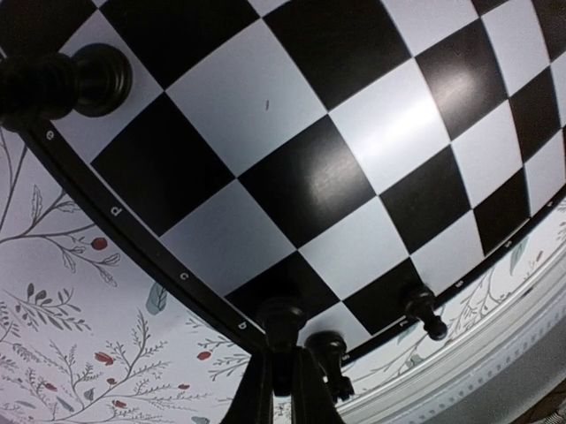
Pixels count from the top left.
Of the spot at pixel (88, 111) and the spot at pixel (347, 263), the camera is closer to the spot at pixel (88, 111).
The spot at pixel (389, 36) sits 72 mm from the camera.
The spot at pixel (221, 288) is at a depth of 101 mm.
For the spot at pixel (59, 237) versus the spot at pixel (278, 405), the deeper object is the spot at pixel (278, 405).
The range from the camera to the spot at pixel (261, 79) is 74 mm.
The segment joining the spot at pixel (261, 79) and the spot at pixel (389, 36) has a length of 39 mm.
